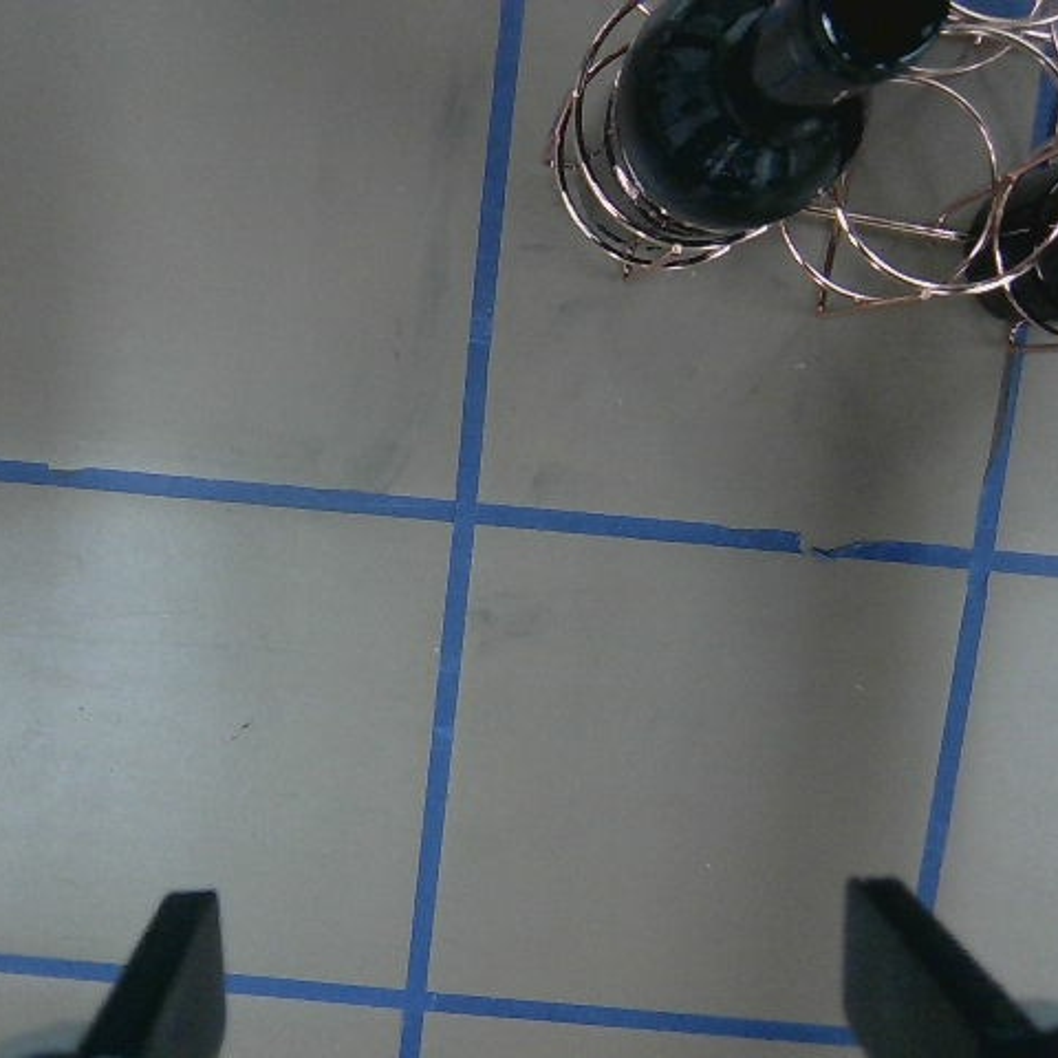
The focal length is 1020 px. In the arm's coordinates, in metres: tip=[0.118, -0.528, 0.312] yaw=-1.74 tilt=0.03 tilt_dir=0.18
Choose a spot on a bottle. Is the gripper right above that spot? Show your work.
Bottle: pixel (741, 93)
Going straight down, the gripper lands at: (485, 611)
Offset right in the picture: about 0.063 m
Offset up in the picture: about 0.164 m
Picture right, in the arm's axes = (cos(yaw), sin(yaw)) = (cos(-1.74), sin(-1.74)) = (-0.168, -0.986)
Picture up, in the arm's axes = (-sin(yaw), cos(yaw)) = (0.986, -0.168)
Move = offset right * picture right + offset up * picture up = 0.063 * (-0.168, -0.986) + 0.164 * (0.986, -0.168) = (0.151, -0.090) m
New position = tip + move = (0.118, -0.528) + (0.151, -0.090) = (0.269, -0.618) m
Distance to move = sqrt(0.151^2 + (-0.090)^2) = 0.176 m
Lined up (within 0.02 m)? 0.176 >= 0.02, so no
